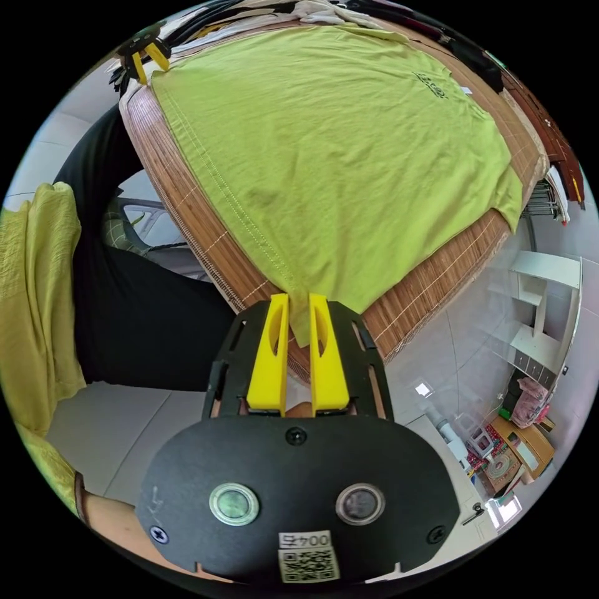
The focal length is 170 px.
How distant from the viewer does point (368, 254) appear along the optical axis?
206 millimetres

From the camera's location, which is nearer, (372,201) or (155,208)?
(372,201)

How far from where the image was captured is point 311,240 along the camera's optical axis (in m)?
0.197

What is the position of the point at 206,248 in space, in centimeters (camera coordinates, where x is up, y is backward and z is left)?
(6.9, -19.2, 11.6)

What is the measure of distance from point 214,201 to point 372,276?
217mm

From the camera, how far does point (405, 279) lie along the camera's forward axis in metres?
0.228

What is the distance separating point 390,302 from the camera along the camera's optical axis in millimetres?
229

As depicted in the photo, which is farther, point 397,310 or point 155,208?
point 155,208

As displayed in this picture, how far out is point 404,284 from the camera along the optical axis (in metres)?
0.230

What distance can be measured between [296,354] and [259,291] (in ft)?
0.319

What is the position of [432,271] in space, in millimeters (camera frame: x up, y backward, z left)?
(54, -230, -215)

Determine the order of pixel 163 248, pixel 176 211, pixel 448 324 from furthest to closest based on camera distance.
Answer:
1. pixel 448 324
2. pixel 163 248
3. pixel 176 211

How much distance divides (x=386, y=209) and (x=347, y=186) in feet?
0.205

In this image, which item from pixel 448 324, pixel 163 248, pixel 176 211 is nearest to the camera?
pixel 176 211

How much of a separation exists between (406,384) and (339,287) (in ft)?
4.362

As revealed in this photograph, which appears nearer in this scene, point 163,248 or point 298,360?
point 298,360

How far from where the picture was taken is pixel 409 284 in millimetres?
231

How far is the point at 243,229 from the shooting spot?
0.609ft

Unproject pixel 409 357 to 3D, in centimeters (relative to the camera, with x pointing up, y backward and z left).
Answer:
(-36.8, -102.5, -75.1)

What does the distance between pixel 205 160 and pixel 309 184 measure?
14.0 centimetres

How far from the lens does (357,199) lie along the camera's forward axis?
0.196 meters

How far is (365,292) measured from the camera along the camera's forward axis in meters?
0.210

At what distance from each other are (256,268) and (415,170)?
0.288 m
